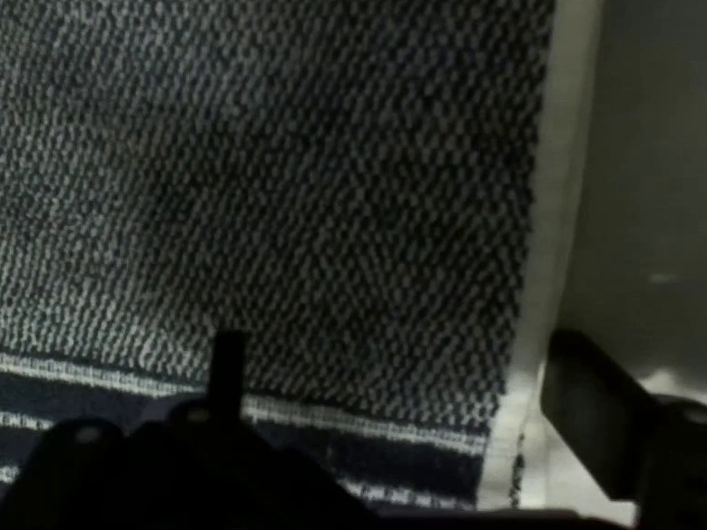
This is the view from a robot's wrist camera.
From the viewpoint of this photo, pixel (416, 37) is 149 mm away.
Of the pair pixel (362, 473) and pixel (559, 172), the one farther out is pixel (362, 473).
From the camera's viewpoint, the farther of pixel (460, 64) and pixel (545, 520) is pixel (460, 64).
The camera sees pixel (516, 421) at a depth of 169 mm.
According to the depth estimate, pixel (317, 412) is 175 mm from the camera.
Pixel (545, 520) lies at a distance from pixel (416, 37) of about 101 mm.
